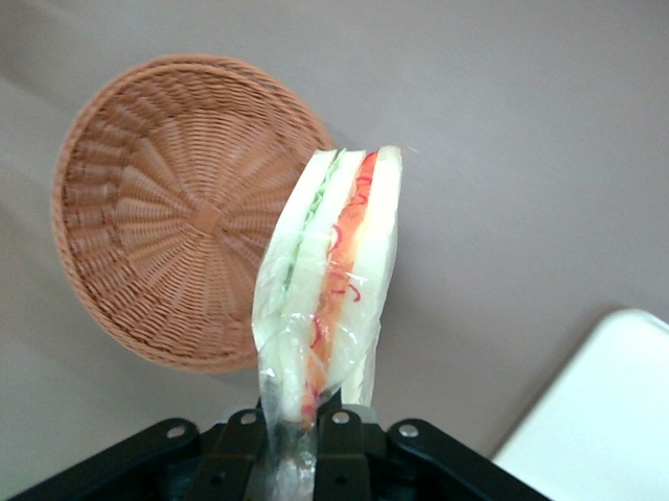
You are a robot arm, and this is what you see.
From where the picture was taken, the sandwich at (332, 283) is about 15 cm away.
The photo places the surface at (370, 461) at a depth of 10 cm.
The distance from the camera to the surface at (525, 408) comes out to 41 cm.
Taking depth into account, the sandwich at (332, 283) and the basket at (168, 262) are 33 cm apart.
The photo places the surface at (447, 337) at a depth of 41 cm.
